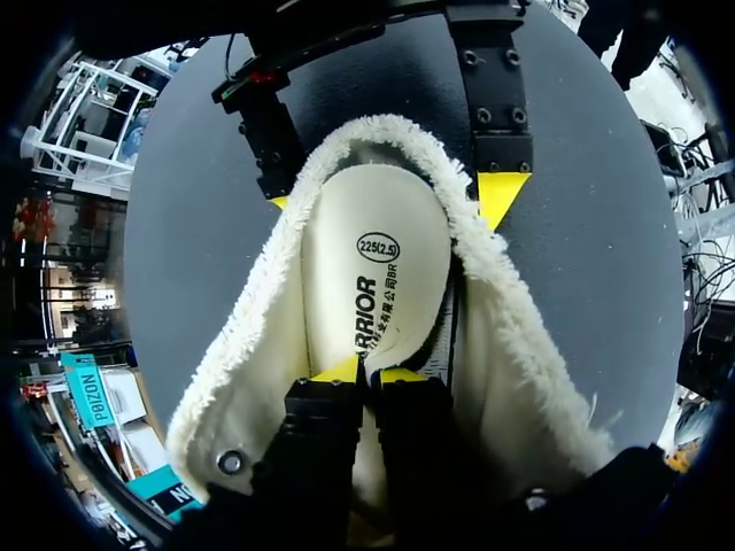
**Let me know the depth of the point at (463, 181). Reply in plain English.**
6.9 cm or so.

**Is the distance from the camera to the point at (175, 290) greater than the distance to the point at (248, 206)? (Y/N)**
Y.

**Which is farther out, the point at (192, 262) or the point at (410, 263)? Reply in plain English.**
The farther one is the point at (192, 262).

